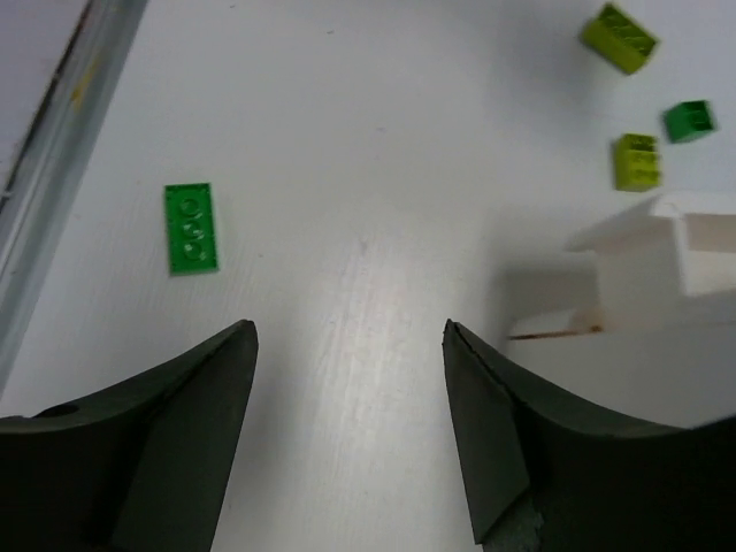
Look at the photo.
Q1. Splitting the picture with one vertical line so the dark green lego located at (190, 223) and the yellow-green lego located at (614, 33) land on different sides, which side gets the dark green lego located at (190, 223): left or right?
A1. Left.

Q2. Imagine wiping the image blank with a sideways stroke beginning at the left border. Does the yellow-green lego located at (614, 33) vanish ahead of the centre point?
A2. No.

